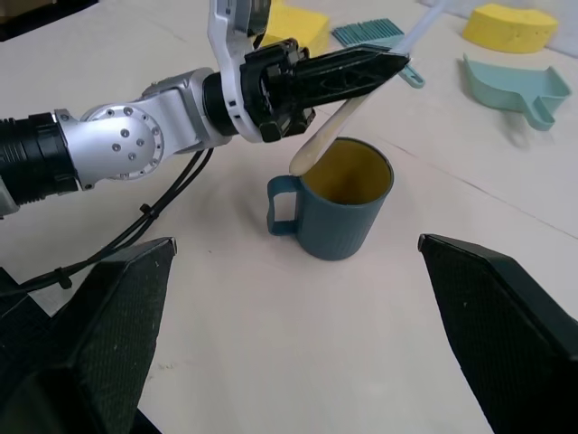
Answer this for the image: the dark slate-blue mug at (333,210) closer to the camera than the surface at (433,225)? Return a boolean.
True

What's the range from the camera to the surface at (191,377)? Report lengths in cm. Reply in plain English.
The z-distance from the camera to the surface at (191,377) is 28.1 cm.

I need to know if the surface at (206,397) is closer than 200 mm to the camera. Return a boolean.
False

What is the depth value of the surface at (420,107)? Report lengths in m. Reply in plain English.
The distance between the lens and the surface at (420,107) is 0.501 m.

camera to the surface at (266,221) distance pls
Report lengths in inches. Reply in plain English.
From the viewpoint of this photo, the surface at (266,221) is 14.7 in away.

